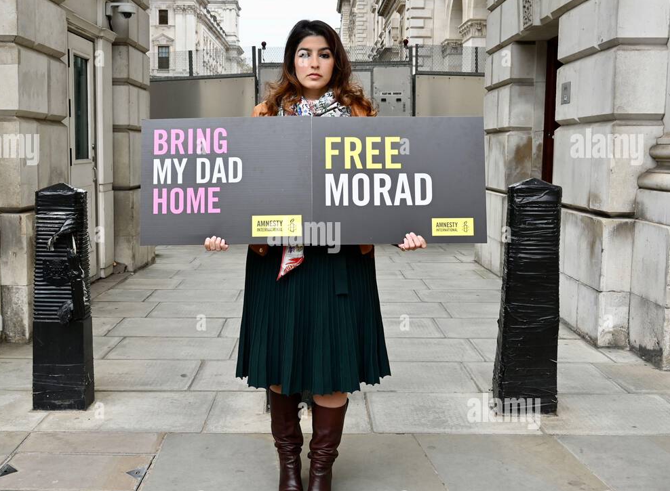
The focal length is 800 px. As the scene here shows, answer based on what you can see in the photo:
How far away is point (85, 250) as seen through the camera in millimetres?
5072

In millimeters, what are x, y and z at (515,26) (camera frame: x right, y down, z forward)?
(2220, -2702, 10053)

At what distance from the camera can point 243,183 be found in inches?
145

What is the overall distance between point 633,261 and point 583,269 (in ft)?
1.85

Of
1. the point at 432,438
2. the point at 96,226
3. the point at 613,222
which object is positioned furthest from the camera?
the point at 96,226

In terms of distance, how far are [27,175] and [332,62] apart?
4.23 metres

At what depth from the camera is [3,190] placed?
670 cm

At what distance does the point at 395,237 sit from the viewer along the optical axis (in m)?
3.65

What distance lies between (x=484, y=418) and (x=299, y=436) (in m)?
1.67

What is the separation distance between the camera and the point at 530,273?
4.94 metres

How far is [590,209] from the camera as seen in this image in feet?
23.2

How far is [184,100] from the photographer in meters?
16.7

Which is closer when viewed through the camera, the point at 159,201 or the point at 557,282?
the point at 159,201

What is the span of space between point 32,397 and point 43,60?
138 inches

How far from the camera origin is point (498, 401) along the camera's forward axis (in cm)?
504

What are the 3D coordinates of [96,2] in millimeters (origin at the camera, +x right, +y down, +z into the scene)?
(-2999, -3061, 10070)

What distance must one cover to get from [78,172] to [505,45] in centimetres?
571

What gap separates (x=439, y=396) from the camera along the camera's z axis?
17.6 ft

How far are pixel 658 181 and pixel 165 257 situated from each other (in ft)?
27.2

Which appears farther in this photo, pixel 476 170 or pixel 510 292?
pixel 510 292

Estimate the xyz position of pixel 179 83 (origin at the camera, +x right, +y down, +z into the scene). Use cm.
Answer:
(-323, -336, 1664)

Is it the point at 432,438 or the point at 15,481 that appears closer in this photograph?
the point at 15,481

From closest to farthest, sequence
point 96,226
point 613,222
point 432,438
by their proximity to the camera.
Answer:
point 432,438 → point 613,222 → point 96,226
